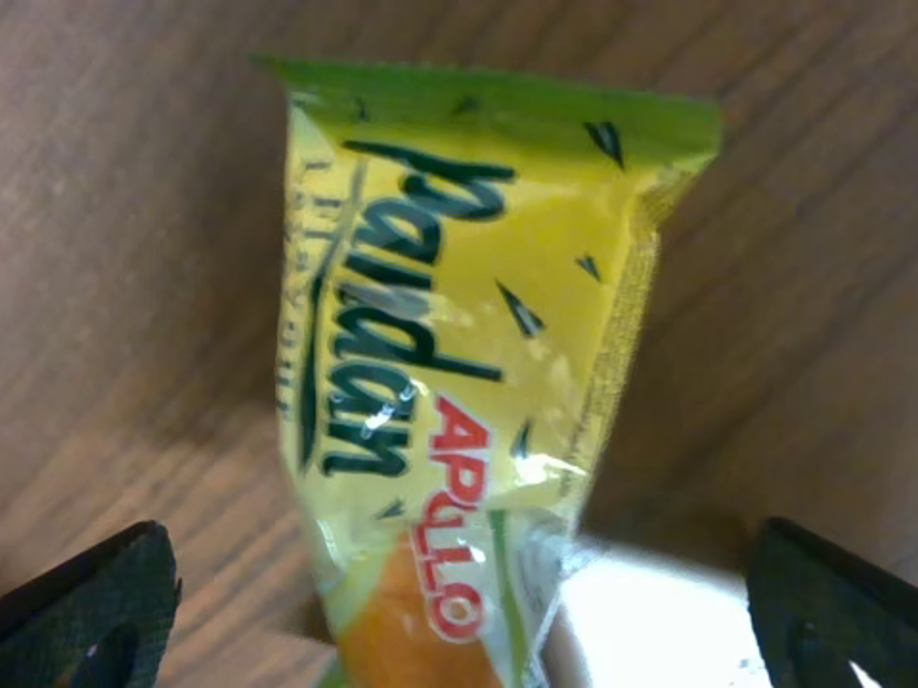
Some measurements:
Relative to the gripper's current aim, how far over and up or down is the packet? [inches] Translate 0.2 in to the right and 2.3 in up.
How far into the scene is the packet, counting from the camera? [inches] Approximately 2.6 in.
